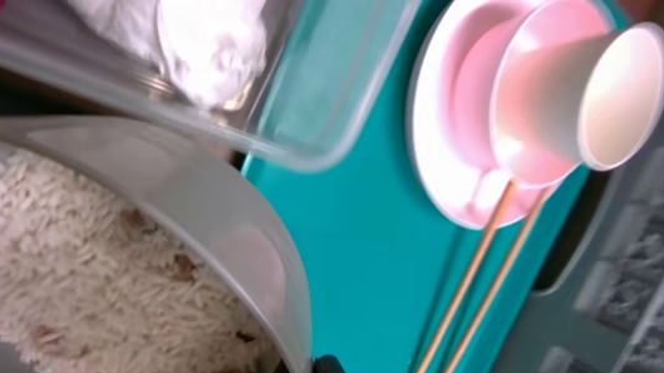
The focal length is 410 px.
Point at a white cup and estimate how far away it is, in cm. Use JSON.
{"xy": [583, 94], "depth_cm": 21.3}
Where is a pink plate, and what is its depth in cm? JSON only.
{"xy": [463, 183], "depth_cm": 31.3}
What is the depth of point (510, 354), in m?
0.390
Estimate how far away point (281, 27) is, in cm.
21.5
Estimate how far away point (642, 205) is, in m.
0.338
